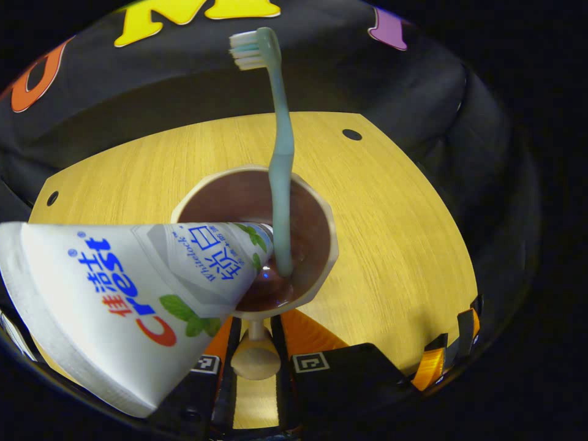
Is the spot at pixel (352,207) farther from the camera than the spot at pixel (402,128), or is it the other way around?

The spot at pixel (402,128).

Along the viewing direction, how far away is the spot at pixel (325,106)?

~18.9 in.

the depth at the spot at pixel (345,315)?

~8.0 in.

which of the spot at pixel (389,196) and the spot at pixel (367,94) does the camera see from farther away

The spot at pixel (367,94).

10 in: is the spot at pixel (354,105) farther than that from the camera?

Yes.

